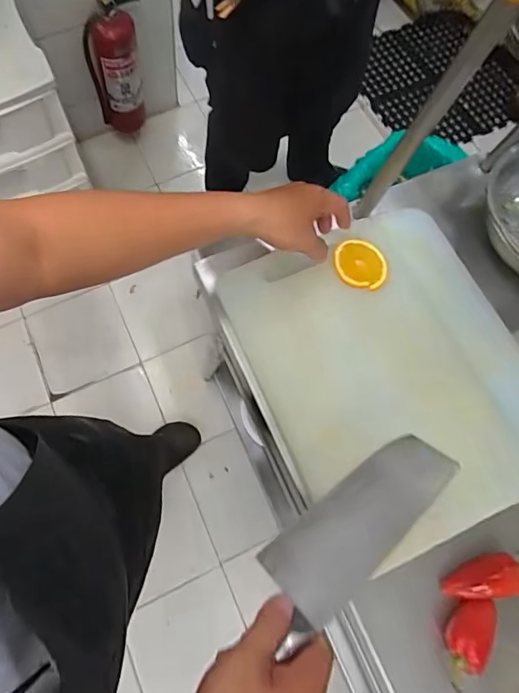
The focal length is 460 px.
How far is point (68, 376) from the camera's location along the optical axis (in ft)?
4.682

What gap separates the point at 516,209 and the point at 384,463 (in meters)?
0.454

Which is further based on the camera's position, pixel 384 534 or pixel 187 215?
pixel 384 534

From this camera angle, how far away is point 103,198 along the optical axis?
1.377 feet

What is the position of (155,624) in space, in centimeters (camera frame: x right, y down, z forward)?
(-28.7, 69.1, 130.8)

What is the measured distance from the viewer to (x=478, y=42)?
1.350 feet

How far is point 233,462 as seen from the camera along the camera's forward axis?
1444 mm

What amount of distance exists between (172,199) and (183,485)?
3.731 feet

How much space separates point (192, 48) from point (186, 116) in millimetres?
981

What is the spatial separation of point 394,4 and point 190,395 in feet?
6.198

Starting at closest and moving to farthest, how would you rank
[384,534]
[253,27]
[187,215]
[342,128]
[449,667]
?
[187,215], [384,534], [449,667], [253,27], [342,128]

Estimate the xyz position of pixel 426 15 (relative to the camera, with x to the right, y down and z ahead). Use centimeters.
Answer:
(72.6, -146.5, 193.8)

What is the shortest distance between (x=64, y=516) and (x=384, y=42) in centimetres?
222.1

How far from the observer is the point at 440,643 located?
61.4 centimetres

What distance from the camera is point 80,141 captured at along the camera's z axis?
158.8 centimetres

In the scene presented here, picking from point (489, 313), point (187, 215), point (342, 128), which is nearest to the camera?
point (187, 215)

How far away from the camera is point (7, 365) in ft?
4.573

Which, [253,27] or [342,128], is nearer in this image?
[253,27]

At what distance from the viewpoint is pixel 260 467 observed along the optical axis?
1.438 metres

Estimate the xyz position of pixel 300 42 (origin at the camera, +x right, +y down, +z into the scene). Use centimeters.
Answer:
(7.7, -57.9, 81.0)

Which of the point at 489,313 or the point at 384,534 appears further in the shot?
the point at 489,313

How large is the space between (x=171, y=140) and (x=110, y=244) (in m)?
1.548

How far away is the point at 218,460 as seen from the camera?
4.743ft
